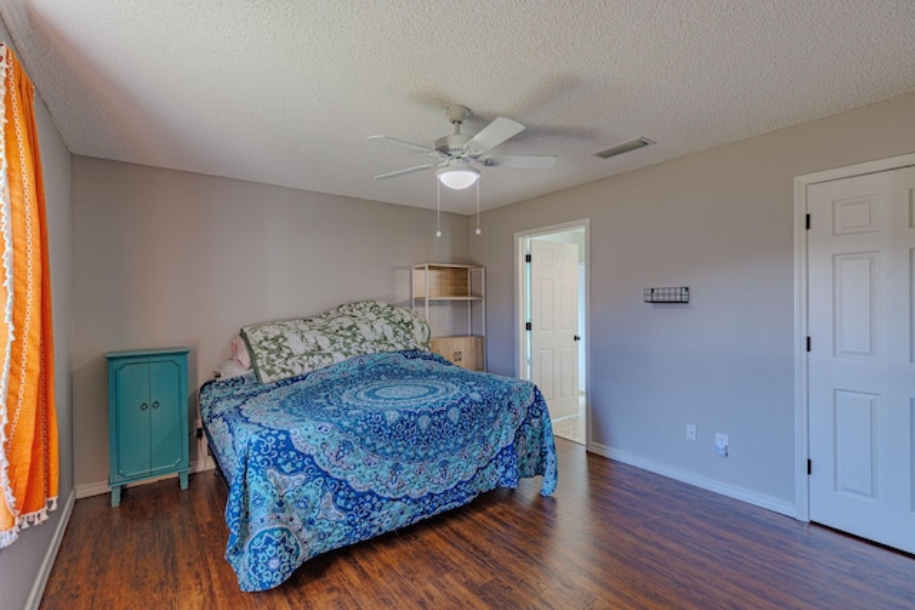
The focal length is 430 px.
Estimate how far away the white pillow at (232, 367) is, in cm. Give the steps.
Edges: (214, 376), (246, 367)
Actual size ≈ 26.4 cm
Apparent size = √((246 − 214)² + (376 − 367)²) = 33 px
Depth = focal length × actual size ÷ apparent size = 430 × 26.4 ÷ 33 = 344.0 cm
